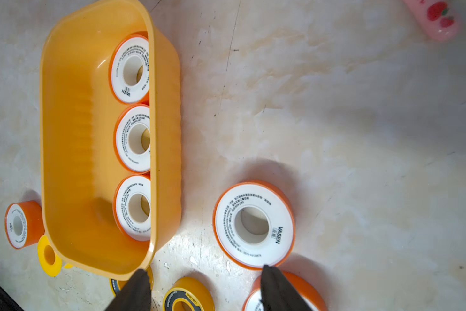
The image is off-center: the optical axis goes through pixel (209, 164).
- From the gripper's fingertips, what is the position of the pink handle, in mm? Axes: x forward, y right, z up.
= (51, 151, 148)
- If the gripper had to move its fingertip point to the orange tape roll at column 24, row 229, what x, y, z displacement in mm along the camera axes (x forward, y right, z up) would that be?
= (252, -294, -57)
